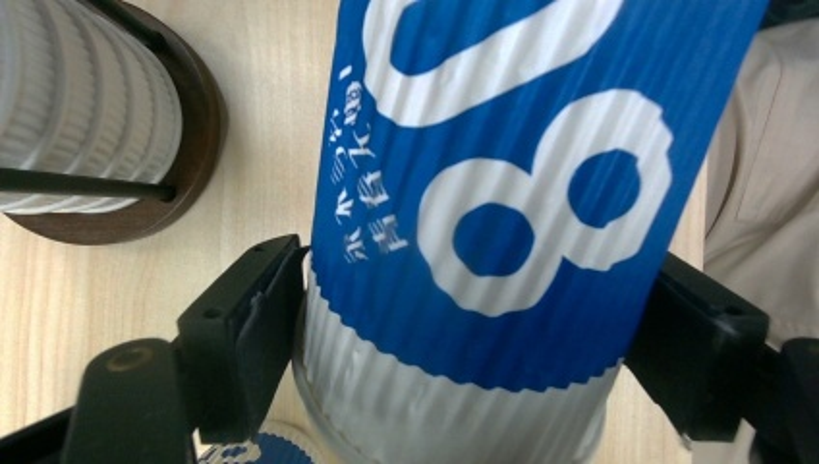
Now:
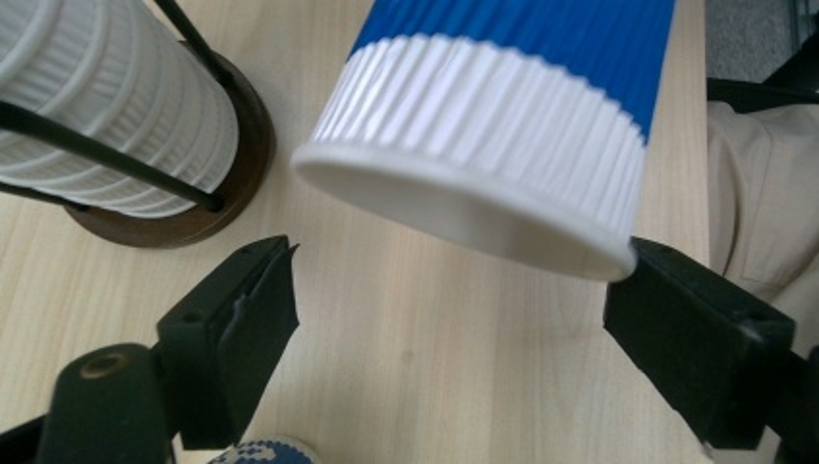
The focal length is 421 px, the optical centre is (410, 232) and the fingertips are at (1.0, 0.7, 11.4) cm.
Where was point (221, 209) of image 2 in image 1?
[174, 198]
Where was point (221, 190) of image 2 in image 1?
[170, 177]
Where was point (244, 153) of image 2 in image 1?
[190, 132]
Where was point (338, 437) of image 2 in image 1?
[325, 419]
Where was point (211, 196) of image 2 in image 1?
[162, 186]
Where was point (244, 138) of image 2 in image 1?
[188, 114]
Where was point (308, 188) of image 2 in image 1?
[270, 165]
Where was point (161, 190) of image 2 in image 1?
[115, 198]
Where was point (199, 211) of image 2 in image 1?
[151, 203]
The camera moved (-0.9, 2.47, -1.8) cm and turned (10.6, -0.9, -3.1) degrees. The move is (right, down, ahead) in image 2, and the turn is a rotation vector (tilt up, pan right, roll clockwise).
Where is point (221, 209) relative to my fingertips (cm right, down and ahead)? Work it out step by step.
In image 1: (174, 198)
Lens distortion: small
Corrected for the turn = (174, 198) rotated by (-10.6, 0.9, 3.1) degrees = (183, 264)
Disparity in y = 264 - 209 = 55 px
Pixels from centre = 264 - 232 = 32 px
Depth = (focal length * move down - pixels from centre * move ahead) / disparity = (421 * 2.47 - 32 * (-1.8)) / 55 = (1039.87 - (-57.6)) / 55 = 1097.47 / 55 = 20.0 cm
Right of the camera = (x - centre x) * depth / focal length = (221 - 410) * 20.0 / 421 = -9.0 cm
Down from the camera = (y - centre y) * depth / focal length = (209 - 232) * 20.0 / 421 = -1.1 cm
From the fingertips = (right, down, depth) - fingertips = (-9.0, -1.1, 20.0) - (1.0, 0.7, 11.4) = (-10.0, -1.8, 8.6) cm
Between the fingers? no
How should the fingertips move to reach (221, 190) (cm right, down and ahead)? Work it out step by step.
In image 1: (170, 177)
Lens distortion: small
Corrected for the turn = (170, 177) rotated by (-10.6, 0.9, 3.1) degrees = (182, 243)
Disparity in y = 243 - 190 = 53 px
Pixels from centre = 243 - 232 = 11 px
Depth = (focal length * move down - pixels from centre * move ahead) / disparity = (421 * 2.47 - 11 * (-1.8)) / 53 = (1039.87 - (-19.8)) / 53 = 1059.67 / 53 = 20.0 cm
Right of the camera = (x - centre x) * depth / focal length = (221 - 410) * 20.0 / 421 = -9.0 cm
Down from the camera = (y - centre y) * depth / focal length = (190 - 232) * 20.0 / 421 = -2.0 cm
From the fingertips = (right, down, depth) - fingertips = (-9.0, -2.0, 20.0) - (1.0, 0.7, 11.4) = (-10.0, -2.7, 8.6) cm
Between the fingers? no
